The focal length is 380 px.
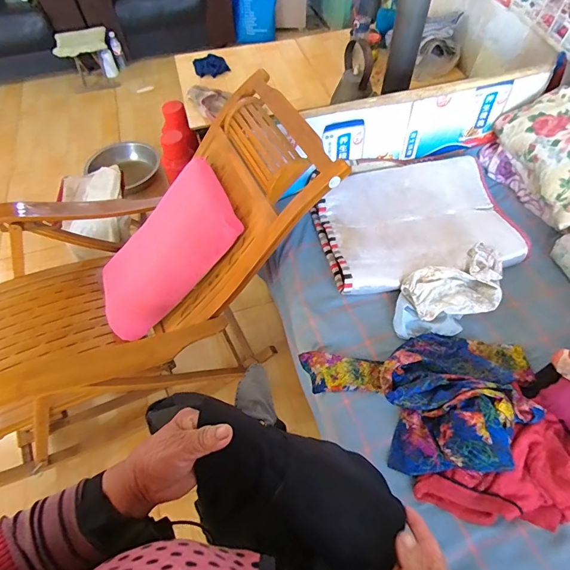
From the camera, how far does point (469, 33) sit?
152.8 cm

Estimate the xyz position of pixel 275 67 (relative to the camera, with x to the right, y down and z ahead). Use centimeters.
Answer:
(-4.1, -96.8, 168.3)

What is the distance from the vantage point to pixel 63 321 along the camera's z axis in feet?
3.75

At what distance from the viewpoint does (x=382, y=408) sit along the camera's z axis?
2.676 ft

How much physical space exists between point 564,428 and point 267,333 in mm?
980

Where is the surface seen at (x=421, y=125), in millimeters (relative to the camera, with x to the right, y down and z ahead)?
(394, -459, 1088)

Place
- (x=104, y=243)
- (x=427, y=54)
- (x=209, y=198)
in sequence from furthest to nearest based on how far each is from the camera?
(x=427, y=54), (x=104, y=243), (x=209, y=198)

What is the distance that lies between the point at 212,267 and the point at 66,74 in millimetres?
2152

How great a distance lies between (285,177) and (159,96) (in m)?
2.01

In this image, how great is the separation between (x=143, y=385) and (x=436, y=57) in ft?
5.54

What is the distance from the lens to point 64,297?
47.31 inches

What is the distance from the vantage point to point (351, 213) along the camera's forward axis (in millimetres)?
1050

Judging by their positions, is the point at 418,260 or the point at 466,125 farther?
the point at 466,125

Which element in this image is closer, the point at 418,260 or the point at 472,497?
the point at 472,497

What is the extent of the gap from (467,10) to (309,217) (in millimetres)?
1205

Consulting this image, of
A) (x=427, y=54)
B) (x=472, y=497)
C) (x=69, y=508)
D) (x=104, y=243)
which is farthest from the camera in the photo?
(x=427, y=54)

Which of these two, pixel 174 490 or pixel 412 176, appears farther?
pixel 412 176

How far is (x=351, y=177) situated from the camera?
3.613 feet

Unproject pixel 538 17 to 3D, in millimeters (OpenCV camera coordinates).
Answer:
(835, -882, 1242)

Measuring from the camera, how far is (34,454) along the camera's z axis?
1.18m

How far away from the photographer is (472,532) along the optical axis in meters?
0.69

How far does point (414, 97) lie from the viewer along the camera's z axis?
3.365ft

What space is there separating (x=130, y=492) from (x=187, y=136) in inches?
60.12
